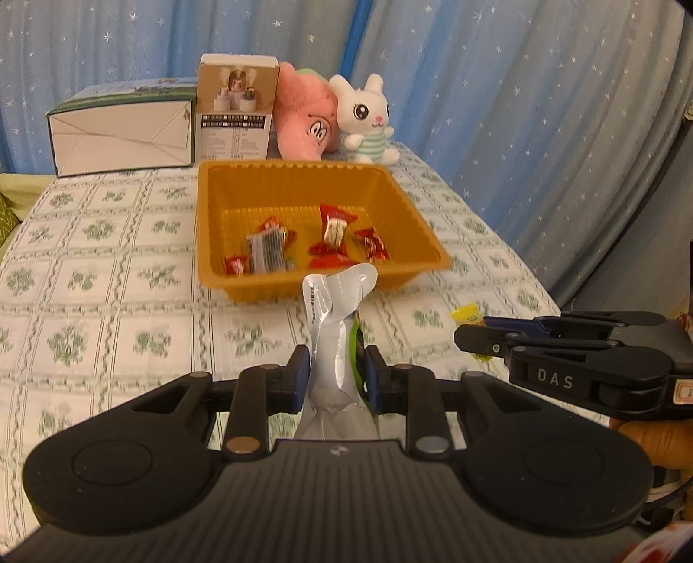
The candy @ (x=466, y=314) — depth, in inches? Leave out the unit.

8.8

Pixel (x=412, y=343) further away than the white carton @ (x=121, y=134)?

no

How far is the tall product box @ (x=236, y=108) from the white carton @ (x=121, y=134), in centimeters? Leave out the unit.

20.2

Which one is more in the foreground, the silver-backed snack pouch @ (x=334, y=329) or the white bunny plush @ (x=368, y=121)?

silver-backed snack pouch

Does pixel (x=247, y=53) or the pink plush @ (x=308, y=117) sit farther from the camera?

pixel (x=247, y=53)

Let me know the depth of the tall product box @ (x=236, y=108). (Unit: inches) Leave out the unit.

18.6

